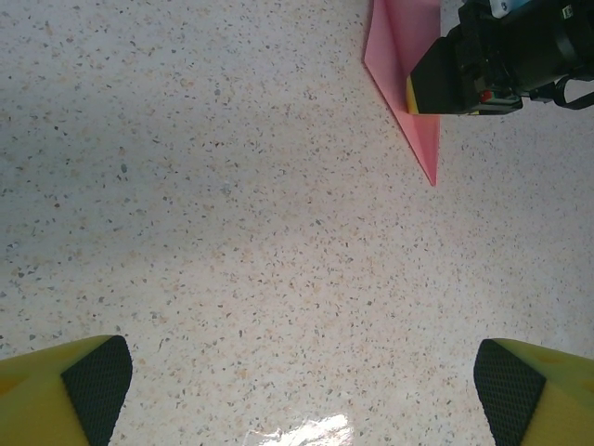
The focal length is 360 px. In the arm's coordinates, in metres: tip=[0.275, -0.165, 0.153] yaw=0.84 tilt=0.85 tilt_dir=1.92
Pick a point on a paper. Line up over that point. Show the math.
Paper: at (405, 25)
Where the gripper would land: (189, 331)
Error right in the picture ≈ 0.178 m
Error up in the picture ≈ 0.282 m
Picture right, in the arm's axes = (cos(yaw), sin(yaw)) = (cos(0.84), sin(0.84)) = (0.667, 0.745)
Picture up, in the arm's axes = (-sin(yaw), cos(yaw)) = (-0.745, 0.667)
Move = error right · picture right + error up · picture up = 0.178 · (0.667, 0.745) + 0.282 · (-0.745, 0.667) = (-0.091, 0.321) m
New position = tip + move = (0.275, -0.165) + (-0.091, 0.321) = (0.184, 0.156) m
Distance to move = √((-0.091)² + 0.321²) = 0.334 m
Already lined up (within 0.02 m)? 0.334 ≥ 0.02, so no
